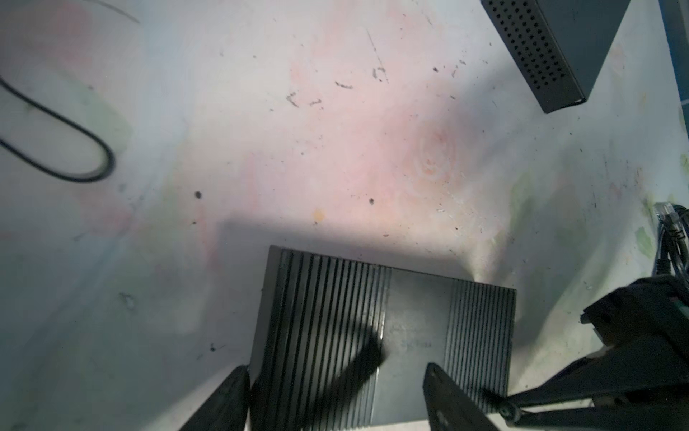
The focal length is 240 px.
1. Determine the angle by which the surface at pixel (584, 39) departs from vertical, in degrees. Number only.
89
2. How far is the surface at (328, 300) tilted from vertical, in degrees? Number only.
88
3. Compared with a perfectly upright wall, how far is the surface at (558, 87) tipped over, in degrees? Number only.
4
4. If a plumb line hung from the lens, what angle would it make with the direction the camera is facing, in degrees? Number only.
25
